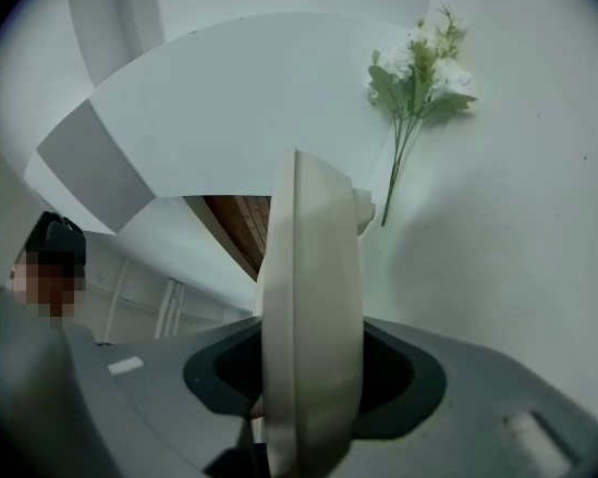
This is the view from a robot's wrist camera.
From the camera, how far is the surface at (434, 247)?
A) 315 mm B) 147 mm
B

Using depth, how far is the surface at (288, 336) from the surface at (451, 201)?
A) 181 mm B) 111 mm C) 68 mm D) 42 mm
A

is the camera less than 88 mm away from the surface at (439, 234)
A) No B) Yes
A

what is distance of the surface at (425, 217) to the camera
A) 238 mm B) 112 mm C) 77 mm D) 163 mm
D

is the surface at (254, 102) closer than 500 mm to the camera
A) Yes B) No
A

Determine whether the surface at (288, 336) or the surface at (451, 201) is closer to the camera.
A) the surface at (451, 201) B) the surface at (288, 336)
B

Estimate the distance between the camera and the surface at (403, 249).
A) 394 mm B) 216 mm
B

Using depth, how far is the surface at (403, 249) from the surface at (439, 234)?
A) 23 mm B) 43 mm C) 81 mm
C

